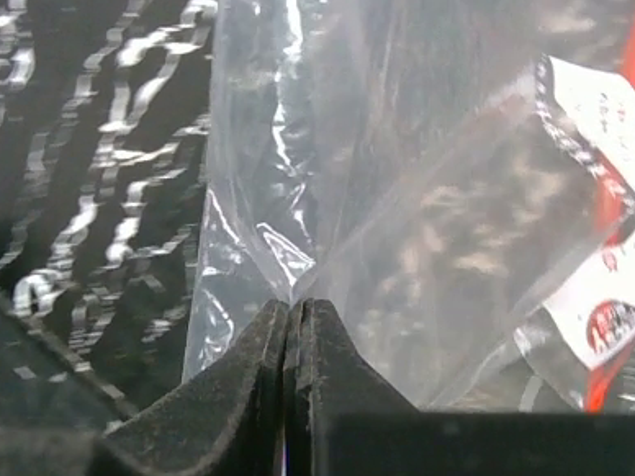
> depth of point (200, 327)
It's about 42.5 cm away.
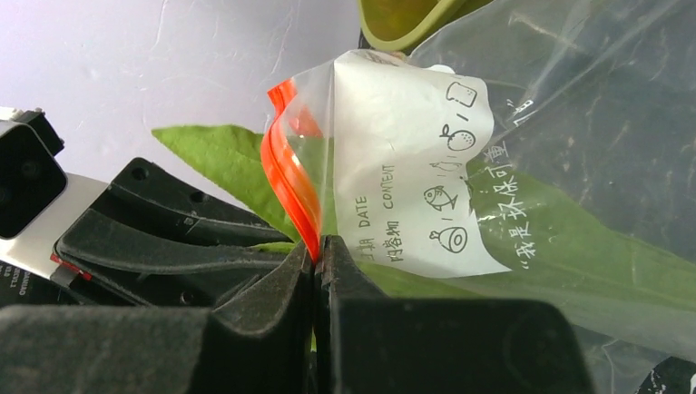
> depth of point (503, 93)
It's about 34.1 cm away.
